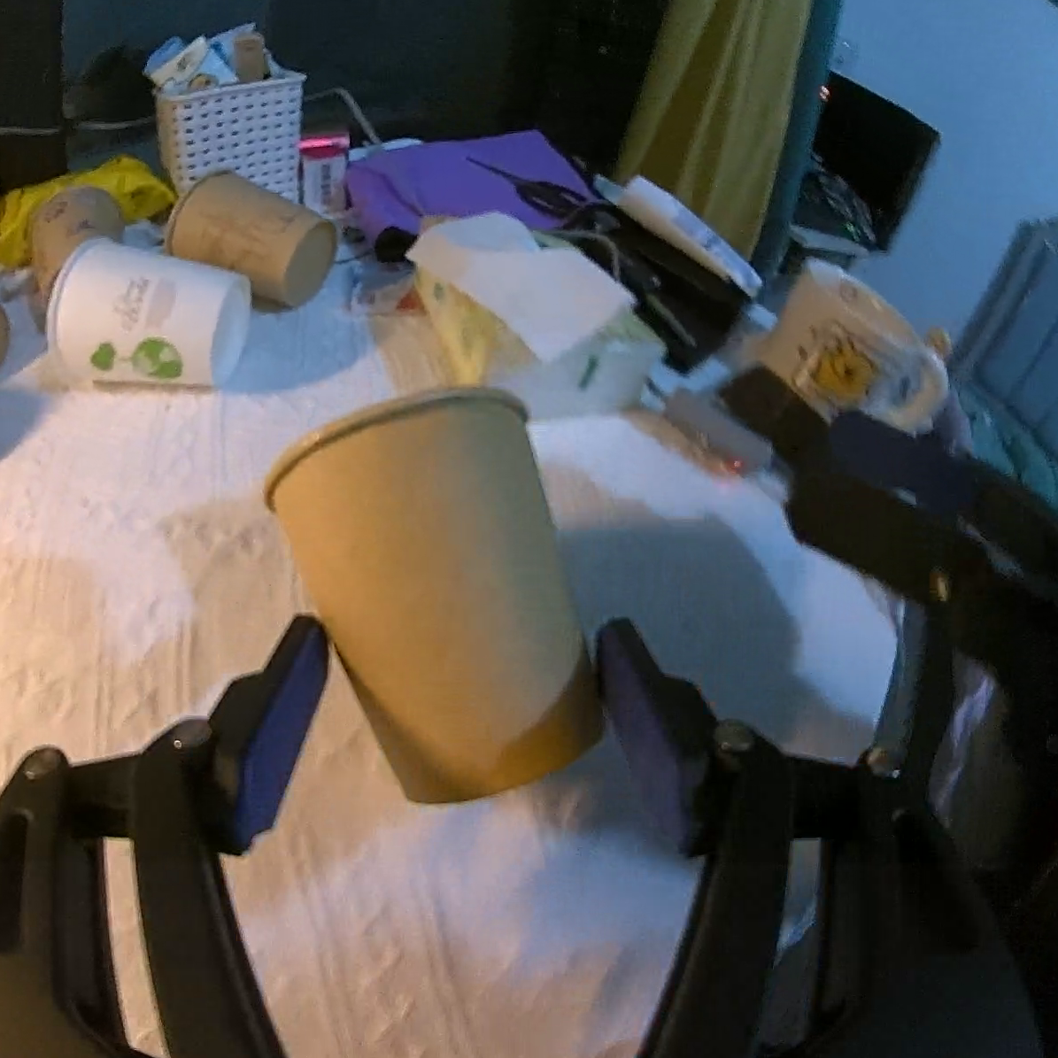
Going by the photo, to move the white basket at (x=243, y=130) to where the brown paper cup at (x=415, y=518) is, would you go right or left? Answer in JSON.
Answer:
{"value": "right"}
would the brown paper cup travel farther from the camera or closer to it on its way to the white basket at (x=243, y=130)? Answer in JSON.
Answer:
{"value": "farther"}
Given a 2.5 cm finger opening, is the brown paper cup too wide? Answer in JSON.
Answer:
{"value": true}
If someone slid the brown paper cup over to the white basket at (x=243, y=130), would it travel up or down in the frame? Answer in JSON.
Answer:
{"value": "up"}
